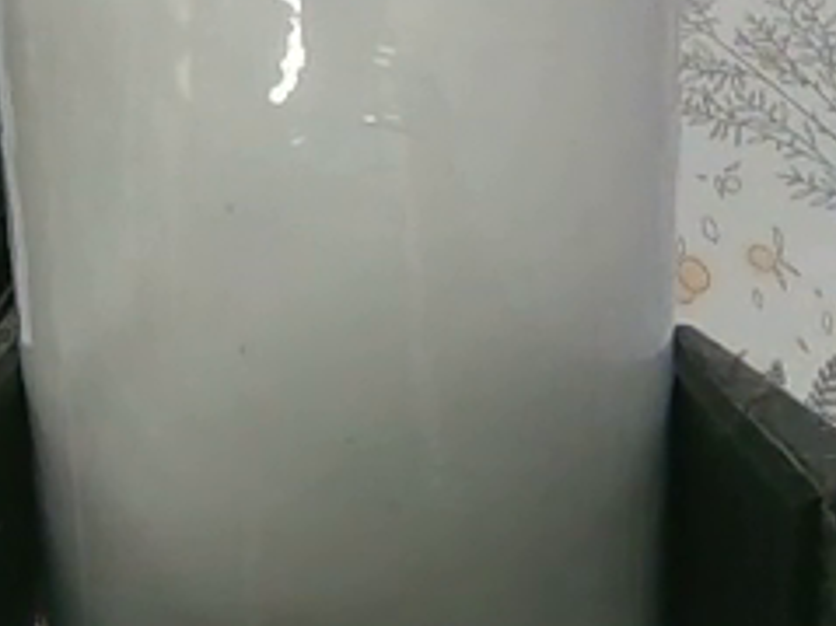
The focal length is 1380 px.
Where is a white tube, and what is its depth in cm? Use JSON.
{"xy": [313, 36], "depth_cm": 9.3}
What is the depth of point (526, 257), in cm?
10.0
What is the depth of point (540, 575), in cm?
10.6
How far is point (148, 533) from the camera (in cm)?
10.5
